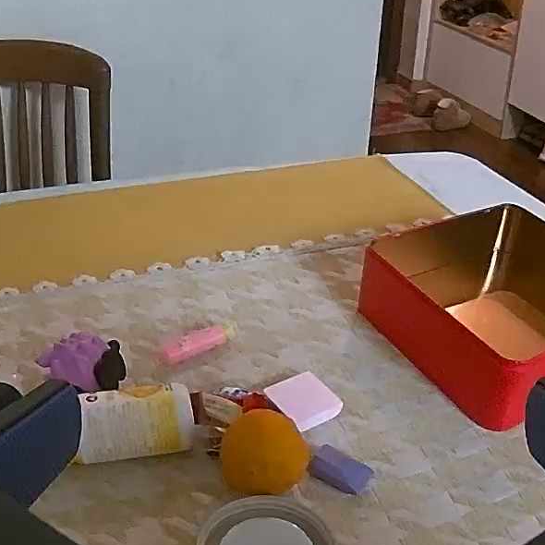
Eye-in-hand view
Prompt: With the least rotation, the arm should get the yellow runner at (16, 244) off the edge of the image. Should the camera yaw left or right?
Response: right

Prompt: Suppose one were moved onto the camera's line of sight to the other, both keeping their distances. Which of the orange ball at (262, 453) or the yellow runner at (16, 244) would be blocked?
Response: the yellow runner

Prompt: Starting at the camera, which would the arm touch after the shorter straight move, the yellow runner at (16, 244) or the orange ball at (262, 453)?
Response: the orange ball

Prompt: If a slot were cut just big enough for the red tin box at (493, 303) to pass through lying flat, could the orange ball at (262, 453) also pass through it?
Response: yes

Prompt: Suppose you trimmed away the right half of the picture. Would most of the yellow runner at (16, 244) remain?
Response: yes

Prompt: If your backpack had only a little room left, which would be harder to squeeze in: the orange ball at (262, 453) or the red tin box at (493, 303)?
Response: the red tin box

